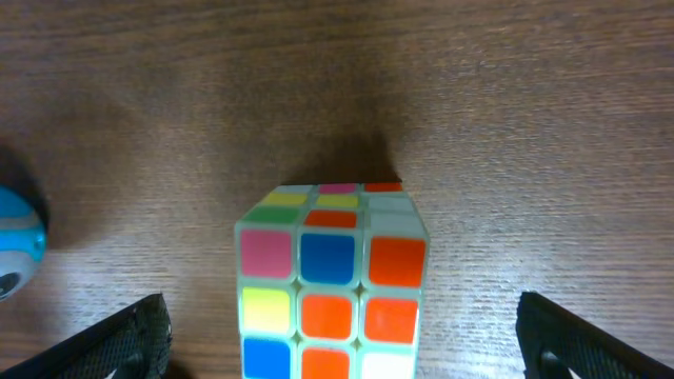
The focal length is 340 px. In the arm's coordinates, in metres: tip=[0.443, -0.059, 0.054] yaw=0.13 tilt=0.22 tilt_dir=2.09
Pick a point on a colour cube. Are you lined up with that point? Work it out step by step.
Colour cube: pixel (333, 241)
Going straight down, the gripper lands at: (334, 303)
Gap right in the image ≈ -0.001 m
Gap up in the image ≈ 0.019 m
Image right, in the arm's axes = (cos(yaw), sin(yaw)) = (cos(0.13), sin(0.13)) = (0.992, 0.130)
Image up, in the arm's axes = (-sin(yaw), cos(yaw)) = (-0.130, 0.992)
Move = gap right * image right + gap up * image up = -0.001 * (0.992, 0.130) + 0.019 * (-0.130, 0.992) = (-0.003, 0.019) m
Goal = tip + move = (0.443, -0.059) + (-0.003, 0.019) = (0.440, -0.040) m
Distance to move = sqrt((-0.003)^2 + 0.019^2) = 0.019 m
Lined up (within 0.02 m)? 0.019 < 0.02, so yes
